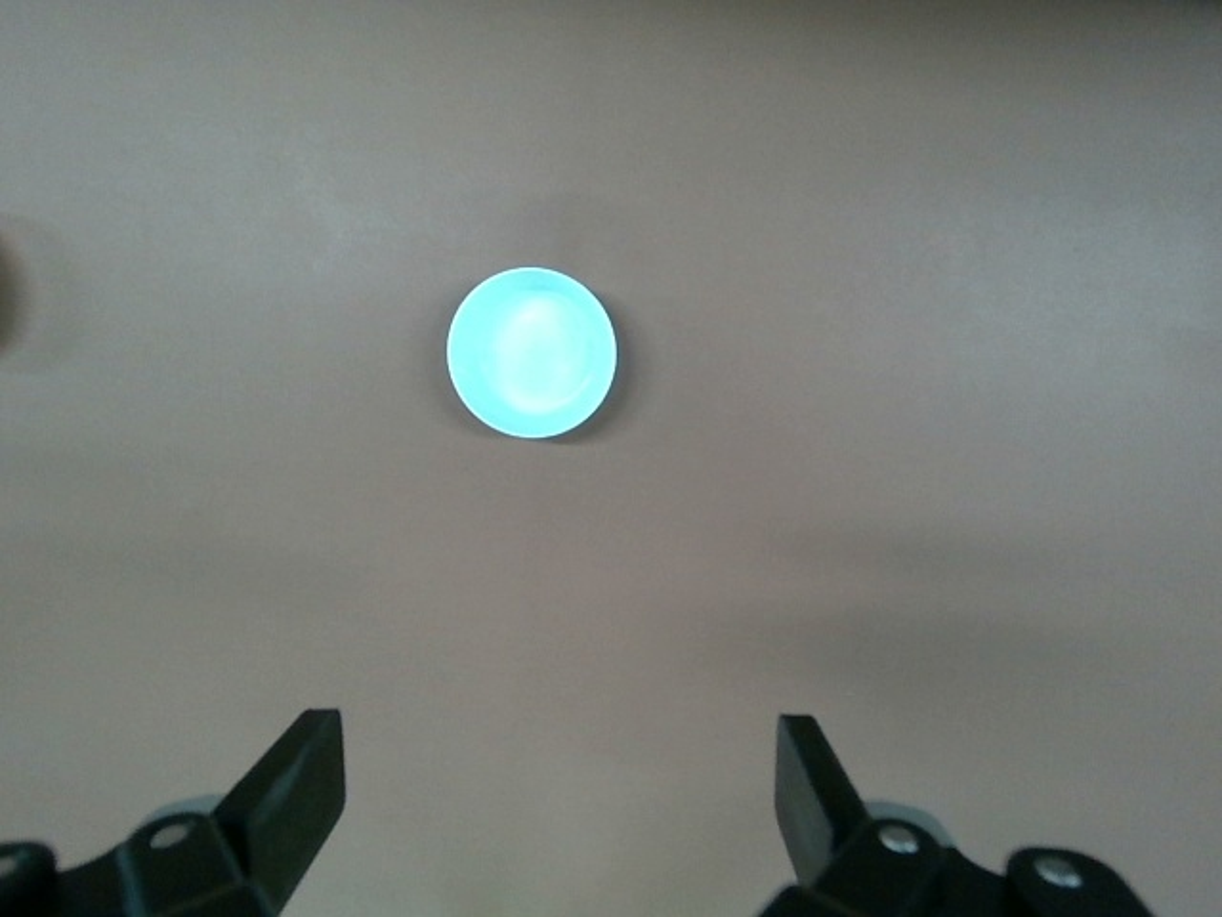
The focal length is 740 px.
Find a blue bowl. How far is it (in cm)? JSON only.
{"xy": [531, 352], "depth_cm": 56.0}
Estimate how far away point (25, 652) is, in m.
0.614
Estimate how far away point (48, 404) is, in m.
0.580
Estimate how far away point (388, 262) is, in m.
0.558
